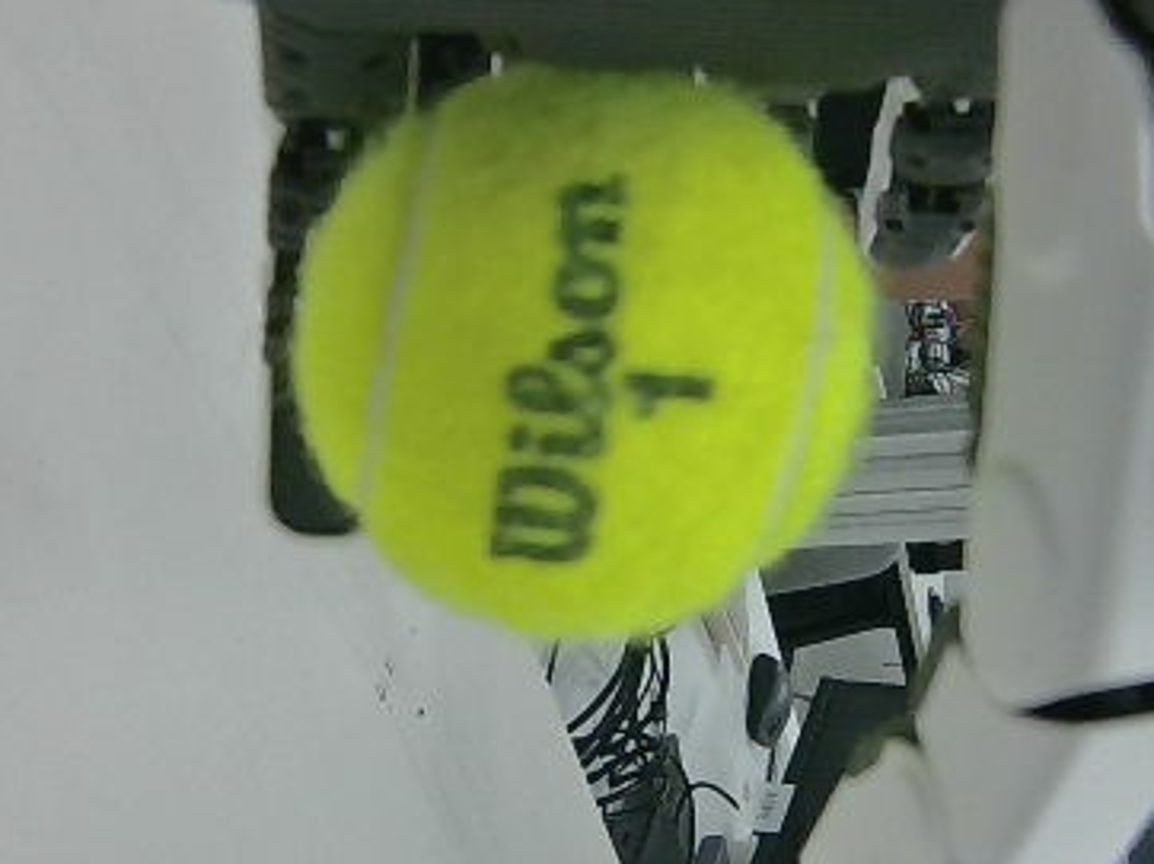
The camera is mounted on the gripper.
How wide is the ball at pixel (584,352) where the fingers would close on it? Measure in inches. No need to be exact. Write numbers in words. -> Two inches
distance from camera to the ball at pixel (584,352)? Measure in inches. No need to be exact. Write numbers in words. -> Four inches
